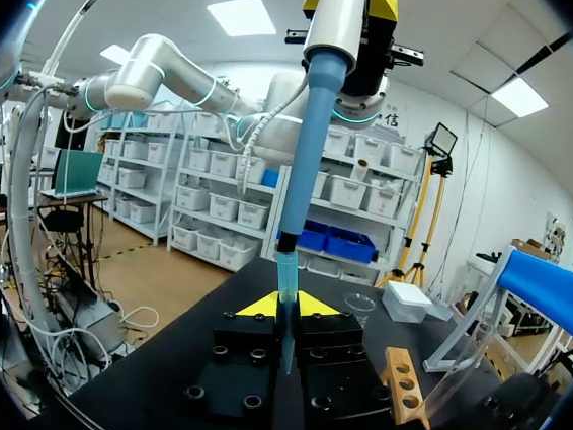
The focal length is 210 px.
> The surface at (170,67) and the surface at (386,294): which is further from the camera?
The more distant is the surface at (386,294).
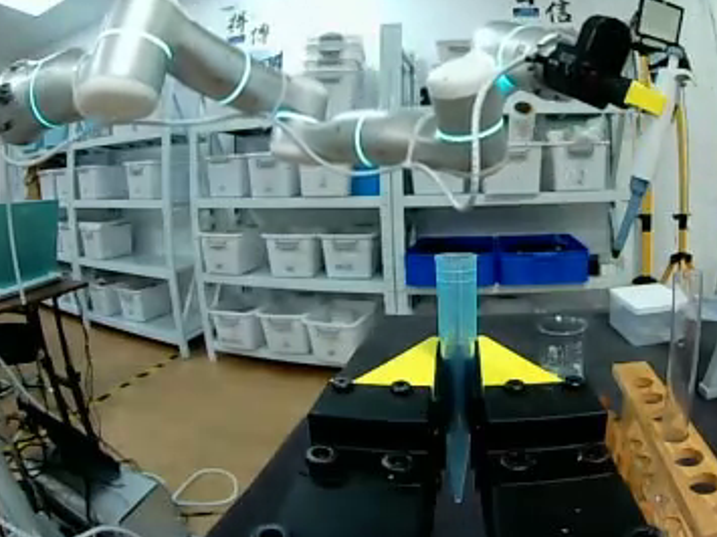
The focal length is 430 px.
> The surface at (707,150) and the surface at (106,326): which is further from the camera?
The more distant is the surface at (106,326).
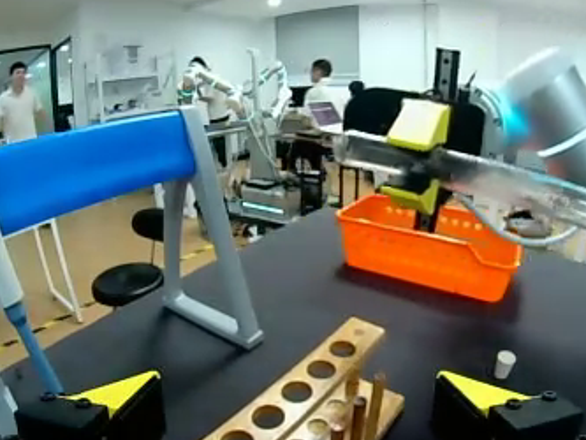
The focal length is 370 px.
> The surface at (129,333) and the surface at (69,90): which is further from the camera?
The more distant is the surface at (69,90).
